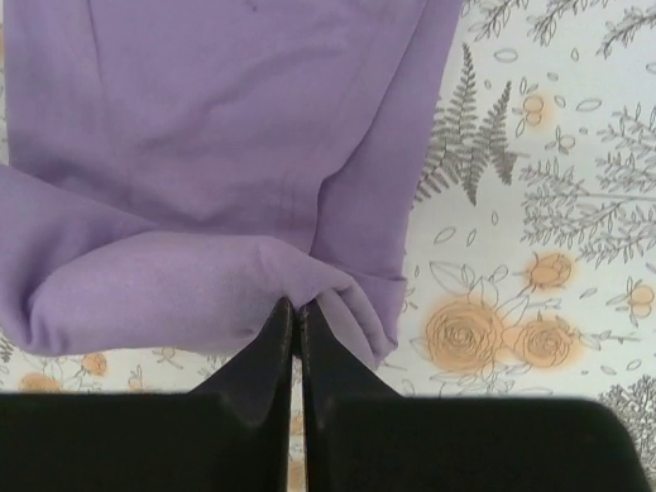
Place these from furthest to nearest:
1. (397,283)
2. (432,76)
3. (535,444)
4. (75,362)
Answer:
(75,362) → (397,283) → (432,76) → (535,444)

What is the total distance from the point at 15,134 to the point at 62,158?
33mm

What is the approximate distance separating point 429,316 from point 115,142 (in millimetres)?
201

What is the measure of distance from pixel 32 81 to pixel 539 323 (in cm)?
31.3

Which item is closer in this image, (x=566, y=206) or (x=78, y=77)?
(x=566, y=206)

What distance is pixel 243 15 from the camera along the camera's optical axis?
9.96 inches

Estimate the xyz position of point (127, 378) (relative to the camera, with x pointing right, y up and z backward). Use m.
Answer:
(-0.134, -0.088, -0.323)

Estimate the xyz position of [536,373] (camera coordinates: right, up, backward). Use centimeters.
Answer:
(11.2, -6.9, -27.1)

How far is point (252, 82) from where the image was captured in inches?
10.18

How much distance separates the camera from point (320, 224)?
26.5cm

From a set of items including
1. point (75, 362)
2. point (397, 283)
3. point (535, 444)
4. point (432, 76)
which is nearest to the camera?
point (535, 444)

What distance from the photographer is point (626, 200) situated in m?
0.245

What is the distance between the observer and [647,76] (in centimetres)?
23.2

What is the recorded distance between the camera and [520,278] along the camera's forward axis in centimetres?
26.2

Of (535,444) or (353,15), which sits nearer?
(535,444)

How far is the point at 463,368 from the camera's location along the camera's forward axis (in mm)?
278

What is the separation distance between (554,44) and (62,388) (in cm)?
36.3

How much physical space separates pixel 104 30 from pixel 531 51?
22.3cm

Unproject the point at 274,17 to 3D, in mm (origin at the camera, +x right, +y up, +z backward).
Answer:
(-27, 117, -251)

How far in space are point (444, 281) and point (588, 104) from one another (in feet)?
0.359

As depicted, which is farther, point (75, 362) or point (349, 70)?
point (75, 362)

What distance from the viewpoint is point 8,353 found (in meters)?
0.337

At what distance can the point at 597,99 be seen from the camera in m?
0.238
